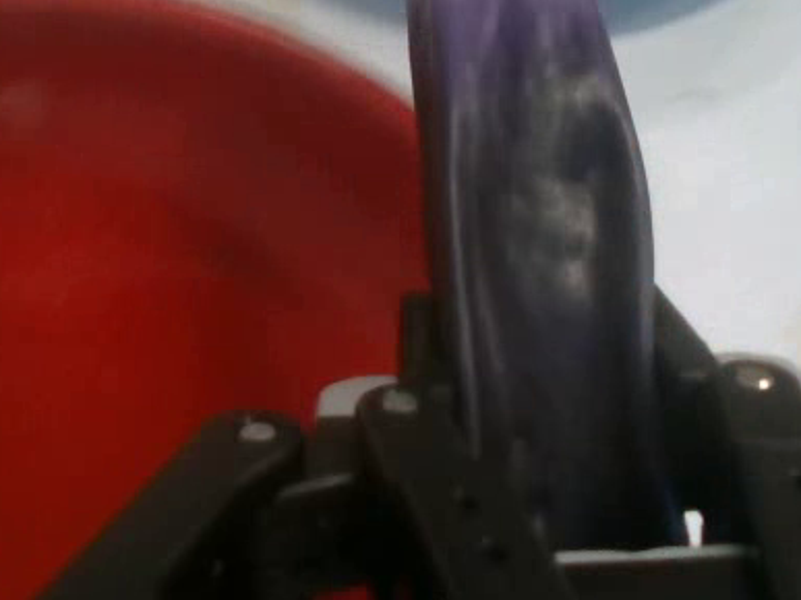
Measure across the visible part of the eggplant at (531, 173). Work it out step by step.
Physical span ≈ 2.8 cm
Edges: (425, 184), (641, 162)
Span in pixels = √((641 − 425)² + (184 − 162)²) = 217 px
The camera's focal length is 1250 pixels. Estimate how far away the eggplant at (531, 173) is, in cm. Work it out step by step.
Distance = focal length × physical span ÷ span in pixels = 1250 × 2.8 ÷ 217 = 16.1 cm
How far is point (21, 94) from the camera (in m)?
0.291
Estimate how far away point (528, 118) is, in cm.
15.9
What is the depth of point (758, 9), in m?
0.352
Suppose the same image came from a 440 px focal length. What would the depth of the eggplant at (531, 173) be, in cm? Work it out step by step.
Distance = focal length × physical span ÷ span in pixels = 440 × 2.8 ÷ 217 = 5.7 cm
